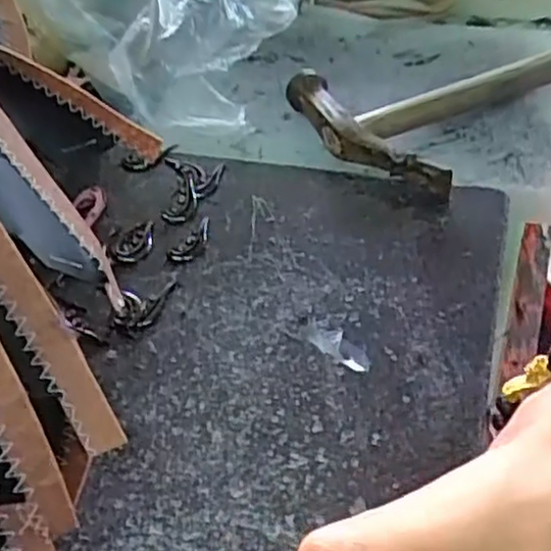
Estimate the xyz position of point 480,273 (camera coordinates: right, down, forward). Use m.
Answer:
(0.111, -0.001, 0.406)

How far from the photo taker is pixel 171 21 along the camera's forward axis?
48.1cm

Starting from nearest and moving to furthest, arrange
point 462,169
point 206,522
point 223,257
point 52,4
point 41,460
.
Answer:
point 41,460 < point 206,522 < point 223,257 < point 462,169 < point 52,4

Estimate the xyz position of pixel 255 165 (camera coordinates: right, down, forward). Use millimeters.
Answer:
(-13, -72, 486)

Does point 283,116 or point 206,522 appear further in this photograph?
point 283,116

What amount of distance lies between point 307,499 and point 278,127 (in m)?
0.278

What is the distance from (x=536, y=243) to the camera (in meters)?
0.476

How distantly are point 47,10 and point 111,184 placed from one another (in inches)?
5.73

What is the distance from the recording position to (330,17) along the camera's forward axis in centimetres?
60.0

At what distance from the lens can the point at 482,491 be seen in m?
0.187

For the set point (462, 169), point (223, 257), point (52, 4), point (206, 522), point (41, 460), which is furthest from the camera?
point (52, 4)

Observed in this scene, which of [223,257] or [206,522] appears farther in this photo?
[223,257]

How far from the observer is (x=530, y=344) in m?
0.439

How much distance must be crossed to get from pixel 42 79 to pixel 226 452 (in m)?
0.197

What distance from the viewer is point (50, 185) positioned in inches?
12.70

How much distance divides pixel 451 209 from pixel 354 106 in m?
0.139

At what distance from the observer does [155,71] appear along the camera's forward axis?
473mm

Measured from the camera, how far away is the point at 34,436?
260mm

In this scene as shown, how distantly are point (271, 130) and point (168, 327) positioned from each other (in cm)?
18.3

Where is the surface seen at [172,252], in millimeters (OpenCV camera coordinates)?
(-60, -13, 432)

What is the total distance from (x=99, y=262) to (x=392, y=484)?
6.36 inches

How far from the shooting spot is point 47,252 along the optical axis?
302 mm

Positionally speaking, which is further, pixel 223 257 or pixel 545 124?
pixel 545 124
